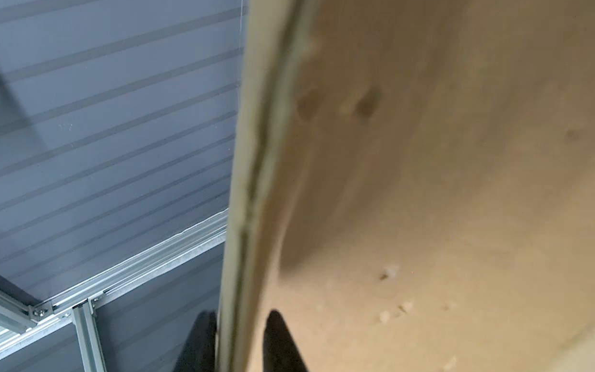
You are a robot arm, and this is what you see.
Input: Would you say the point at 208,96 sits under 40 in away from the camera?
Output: Yep
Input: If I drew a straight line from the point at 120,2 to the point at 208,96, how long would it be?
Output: 7.2 in
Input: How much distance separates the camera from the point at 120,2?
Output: 10.7 in
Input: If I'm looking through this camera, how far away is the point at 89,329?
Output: 23.2 in
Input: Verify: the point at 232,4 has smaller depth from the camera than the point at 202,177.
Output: Yep
